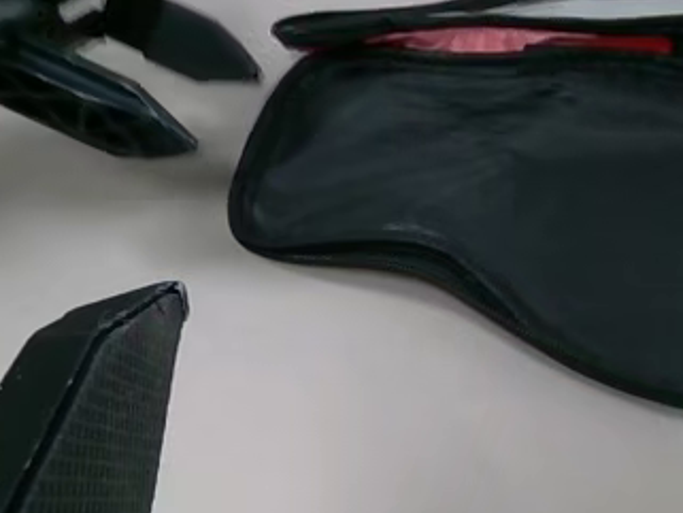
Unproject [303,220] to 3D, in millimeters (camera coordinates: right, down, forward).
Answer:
(-15, -14, 325)

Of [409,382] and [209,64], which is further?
[209,64]

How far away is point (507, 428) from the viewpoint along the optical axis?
254mm

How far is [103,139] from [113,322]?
0.805ft

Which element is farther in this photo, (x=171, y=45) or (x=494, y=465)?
(x=171, y=45)

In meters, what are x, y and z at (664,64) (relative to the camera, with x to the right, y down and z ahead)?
(0.144, -0.085, 0.361)

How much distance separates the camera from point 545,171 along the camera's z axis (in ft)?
1.093

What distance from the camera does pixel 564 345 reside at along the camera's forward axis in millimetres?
268

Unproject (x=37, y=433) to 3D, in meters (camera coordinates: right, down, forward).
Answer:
(-0.024, 0.014, 0.068)

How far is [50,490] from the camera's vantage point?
6.7 centimetres

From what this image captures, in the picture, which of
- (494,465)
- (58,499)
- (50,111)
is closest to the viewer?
(58,499)

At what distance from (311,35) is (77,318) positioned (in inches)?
12.24

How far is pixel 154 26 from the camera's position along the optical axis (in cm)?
36.6

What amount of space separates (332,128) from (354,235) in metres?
0.065

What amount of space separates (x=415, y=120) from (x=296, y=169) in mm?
57

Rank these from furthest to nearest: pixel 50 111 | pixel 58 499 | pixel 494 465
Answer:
pixel 50 111 > pixel 494 465 > pixel 58 499

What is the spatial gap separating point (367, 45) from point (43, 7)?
0.140 meters

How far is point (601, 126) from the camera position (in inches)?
13.83

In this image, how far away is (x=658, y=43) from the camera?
14.07 inches

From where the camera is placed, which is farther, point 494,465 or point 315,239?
point 315,239

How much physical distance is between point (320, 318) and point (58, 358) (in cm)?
21.9

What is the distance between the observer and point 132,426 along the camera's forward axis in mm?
85

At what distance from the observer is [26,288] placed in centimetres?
31.2
